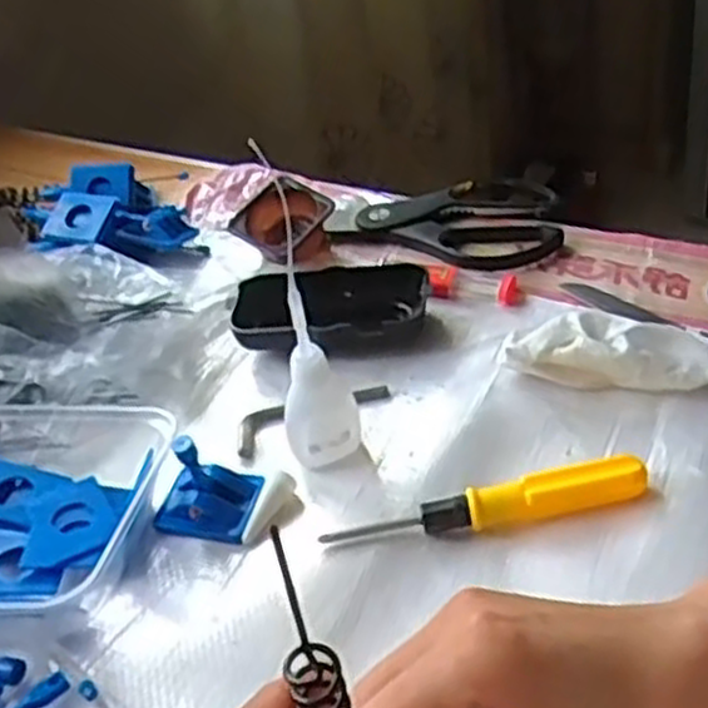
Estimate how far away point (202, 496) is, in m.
0.395
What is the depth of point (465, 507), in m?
0.393
